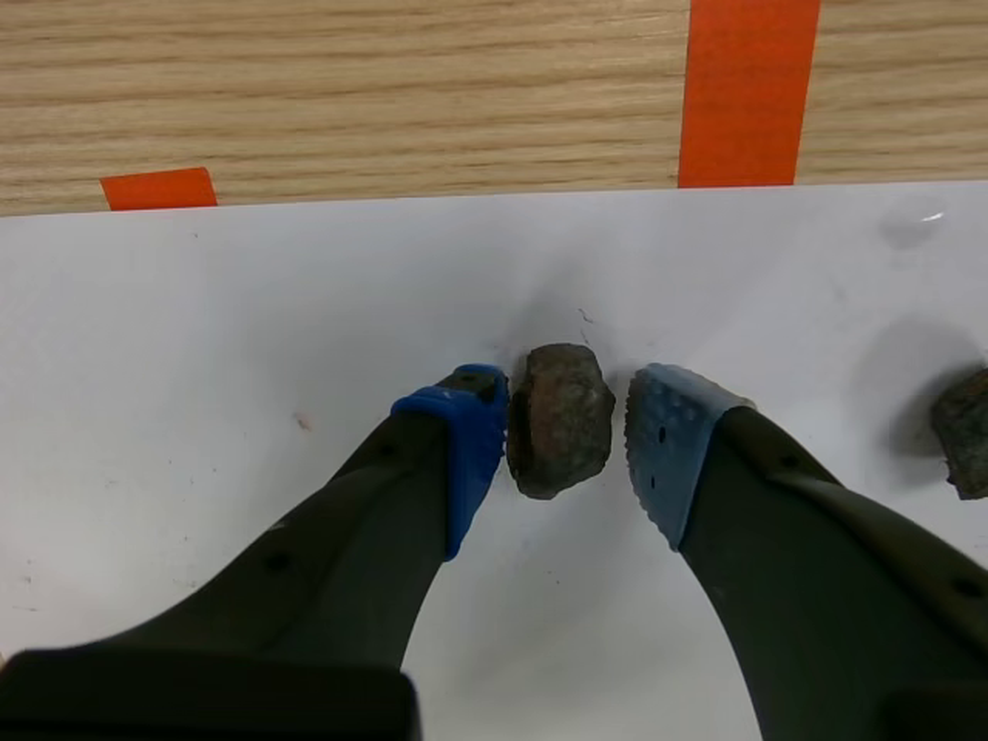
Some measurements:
**how far the dark stone at (561, 412) from the white paper sheet at (170, 338)
Tell me briefly.**
Estimated: 3 inches.

**How far does the white paper sheet at (170, 338) lie from the point of view of this shot? Answer in a sentence.**
I'd say 5 inches.

**width check, the dark stone at (561, 412) vs 0.4 inches: is it wider**
yes

